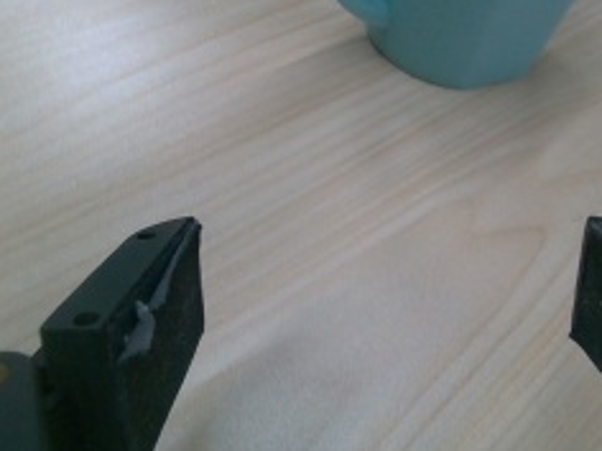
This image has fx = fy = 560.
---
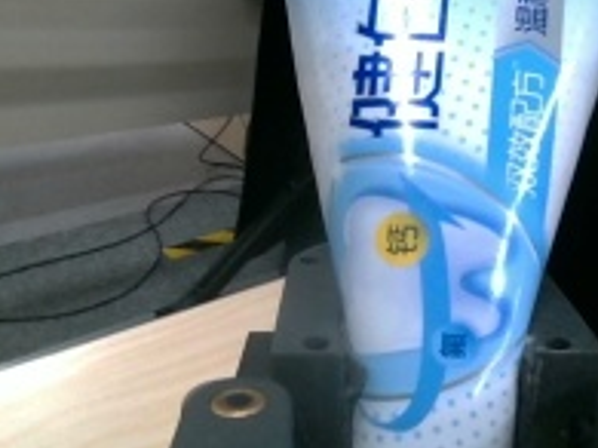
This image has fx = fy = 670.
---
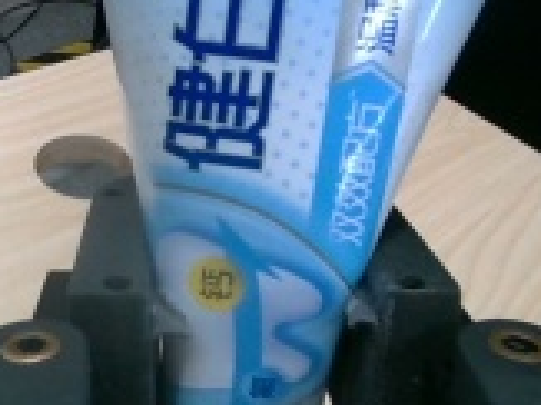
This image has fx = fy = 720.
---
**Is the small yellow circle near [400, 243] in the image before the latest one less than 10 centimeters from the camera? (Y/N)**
Y

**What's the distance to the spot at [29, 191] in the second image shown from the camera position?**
185.1 centimeters

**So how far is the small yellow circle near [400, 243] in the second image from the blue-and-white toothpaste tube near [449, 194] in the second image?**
0.8 centimeters

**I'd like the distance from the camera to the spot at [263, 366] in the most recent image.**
8.3 centimeters

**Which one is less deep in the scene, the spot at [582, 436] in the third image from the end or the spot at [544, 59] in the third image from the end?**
the spot at [582, 436] in the third image from the end

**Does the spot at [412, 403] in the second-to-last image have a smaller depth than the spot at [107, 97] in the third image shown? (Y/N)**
Y

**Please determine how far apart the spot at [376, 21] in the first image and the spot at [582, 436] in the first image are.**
14.5 centimeters

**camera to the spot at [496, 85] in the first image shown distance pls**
20.8 centimeters

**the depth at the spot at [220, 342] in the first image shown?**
14.0 centimeters

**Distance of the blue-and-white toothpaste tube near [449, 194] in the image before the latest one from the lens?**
7.8 centimeters

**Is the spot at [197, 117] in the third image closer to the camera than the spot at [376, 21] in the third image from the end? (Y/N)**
Y

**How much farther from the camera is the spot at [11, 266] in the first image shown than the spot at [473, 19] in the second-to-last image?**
6.9 centimeters

